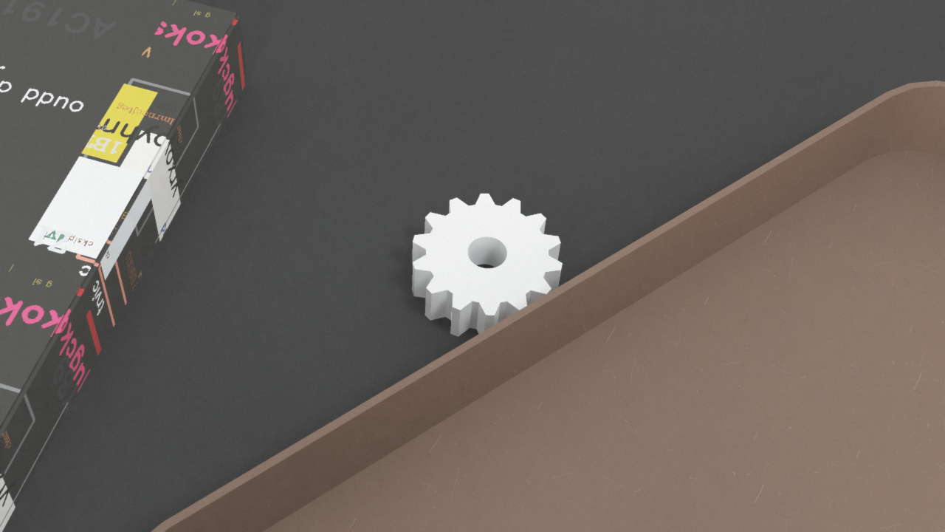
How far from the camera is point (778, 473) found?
1.219ft

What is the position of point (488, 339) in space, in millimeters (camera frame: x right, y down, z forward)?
(4, 18, 359)

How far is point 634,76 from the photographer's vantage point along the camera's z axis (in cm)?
45.5

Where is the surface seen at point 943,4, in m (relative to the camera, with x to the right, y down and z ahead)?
(0.155, -0.086, 0.482)

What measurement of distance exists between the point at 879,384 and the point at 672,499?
68mm

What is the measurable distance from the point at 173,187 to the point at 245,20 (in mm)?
78

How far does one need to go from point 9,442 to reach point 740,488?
0.587 feet

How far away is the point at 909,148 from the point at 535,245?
0.408ft

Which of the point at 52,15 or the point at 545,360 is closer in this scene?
the point at 545,360

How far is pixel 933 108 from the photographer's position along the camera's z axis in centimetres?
42.4

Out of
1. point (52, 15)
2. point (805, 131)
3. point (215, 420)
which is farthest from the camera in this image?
point (805, 131)

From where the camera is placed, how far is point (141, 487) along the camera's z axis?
1.192 feet

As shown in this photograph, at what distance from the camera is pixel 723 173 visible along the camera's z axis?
1.423 ft

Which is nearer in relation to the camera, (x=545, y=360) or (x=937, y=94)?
(x=545, y=360)

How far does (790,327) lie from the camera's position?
398 mm

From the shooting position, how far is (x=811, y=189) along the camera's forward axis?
42.4 centimetres

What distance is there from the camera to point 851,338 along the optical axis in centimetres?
39.7

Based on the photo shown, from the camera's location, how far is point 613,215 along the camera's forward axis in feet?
1.39

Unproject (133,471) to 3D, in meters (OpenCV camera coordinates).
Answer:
(-0.085, 0.051, 0.366)

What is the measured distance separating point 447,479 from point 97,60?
0.15 meters

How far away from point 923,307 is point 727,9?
12.6cm

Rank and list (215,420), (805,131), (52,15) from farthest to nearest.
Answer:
(805,131), (52,15), (215,420)
